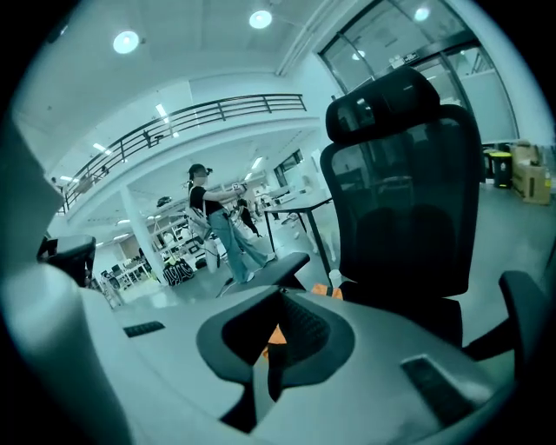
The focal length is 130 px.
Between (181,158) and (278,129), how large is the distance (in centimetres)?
214.6

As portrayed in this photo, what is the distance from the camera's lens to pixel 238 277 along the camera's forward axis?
4.718ft

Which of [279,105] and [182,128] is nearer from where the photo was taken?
[182,128]

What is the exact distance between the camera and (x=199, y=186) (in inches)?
45.43

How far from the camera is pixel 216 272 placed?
2.01m

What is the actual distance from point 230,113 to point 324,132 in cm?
241.8

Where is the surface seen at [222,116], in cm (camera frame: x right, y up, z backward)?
(-121.4, 227.9, -229.2)

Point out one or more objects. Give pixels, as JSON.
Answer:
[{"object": "orange bag", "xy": [276, 335]}]

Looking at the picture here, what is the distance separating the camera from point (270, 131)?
2565 mm

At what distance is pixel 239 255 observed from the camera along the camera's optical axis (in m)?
1.40

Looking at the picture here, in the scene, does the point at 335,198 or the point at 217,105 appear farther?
the point at 217,105

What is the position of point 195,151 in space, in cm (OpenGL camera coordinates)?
(-156.6, 131.1, -205.4)

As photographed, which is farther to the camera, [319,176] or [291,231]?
[319,176]

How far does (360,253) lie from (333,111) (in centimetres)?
45.7

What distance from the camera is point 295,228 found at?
261.3 centimetres

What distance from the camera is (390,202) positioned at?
28.8 cm

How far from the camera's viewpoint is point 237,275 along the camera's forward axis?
4.703ft

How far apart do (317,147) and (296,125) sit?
1.04 metres
